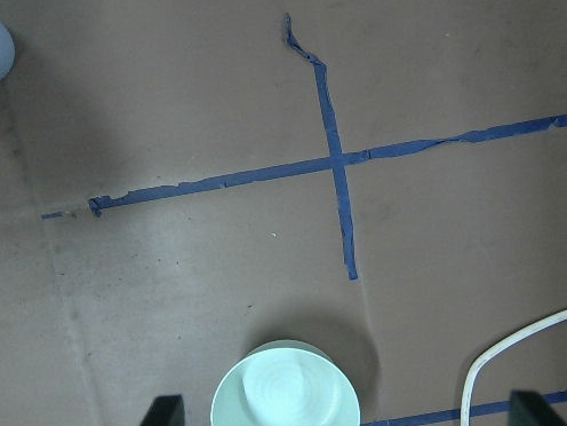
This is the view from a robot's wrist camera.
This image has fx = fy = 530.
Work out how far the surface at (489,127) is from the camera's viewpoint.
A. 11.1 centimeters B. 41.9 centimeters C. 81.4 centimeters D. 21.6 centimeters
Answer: B.
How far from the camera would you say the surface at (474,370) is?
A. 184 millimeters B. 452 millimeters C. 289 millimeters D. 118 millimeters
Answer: B.
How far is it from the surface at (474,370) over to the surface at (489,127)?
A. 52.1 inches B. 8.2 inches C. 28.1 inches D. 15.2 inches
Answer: B.
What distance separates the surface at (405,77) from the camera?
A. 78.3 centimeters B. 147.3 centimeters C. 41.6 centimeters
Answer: C.
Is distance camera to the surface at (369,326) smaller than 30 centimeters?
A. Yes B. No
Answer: B.
